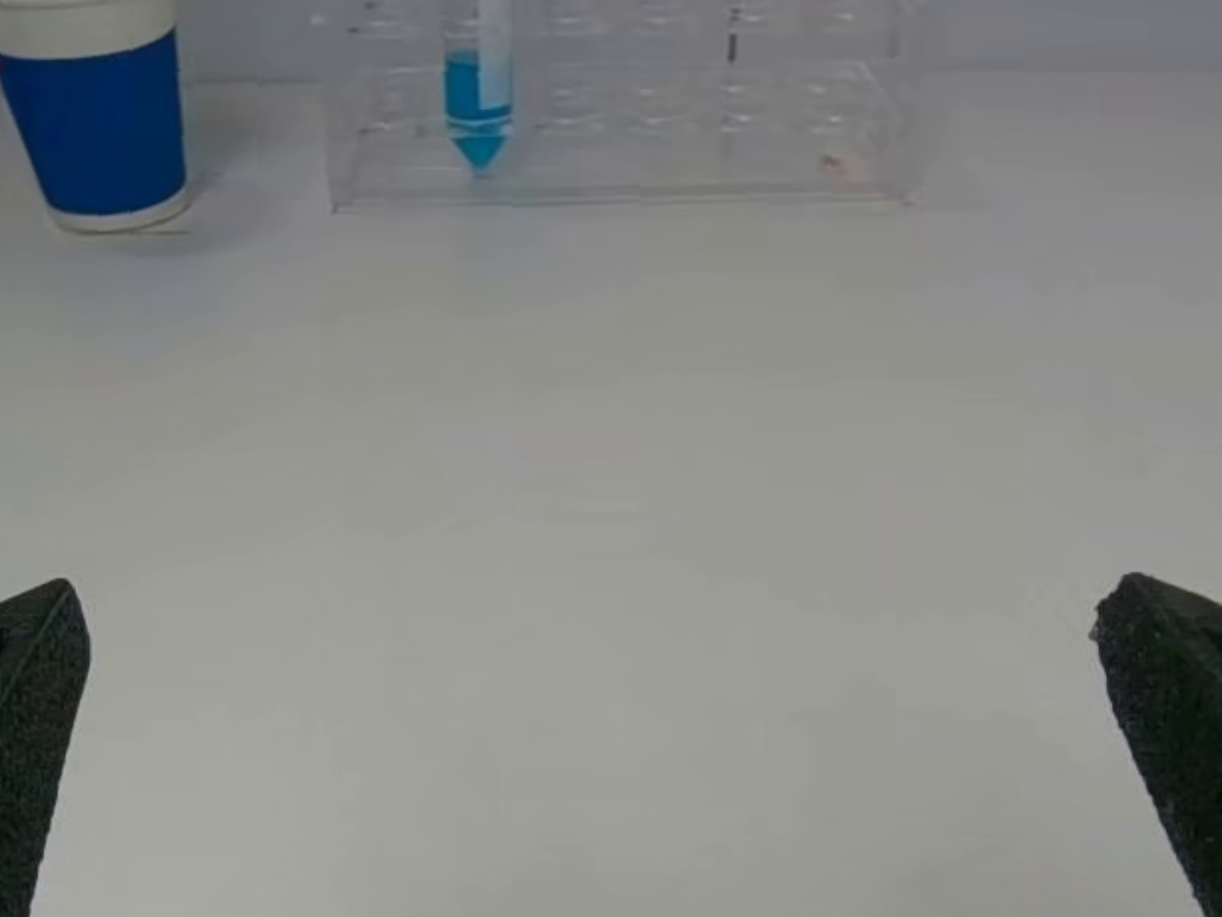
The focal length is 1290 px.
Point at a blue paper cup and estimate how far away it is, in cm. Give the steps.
Position in the image: (82, 40)
Opposite edges: (10, 106), (178, 73)
Apparent size = √((178 − 10)² + (106 − 73)²) = 171 px
Real size ≈ 6.5 cm
Distance = focal length × real size / apparent size = 1290 × 6.5 / 171 = 49.0 cm
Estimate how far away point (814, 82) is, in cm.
53.4
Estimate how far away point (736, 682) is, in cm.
31.3
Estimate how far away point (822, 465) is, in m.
0.382
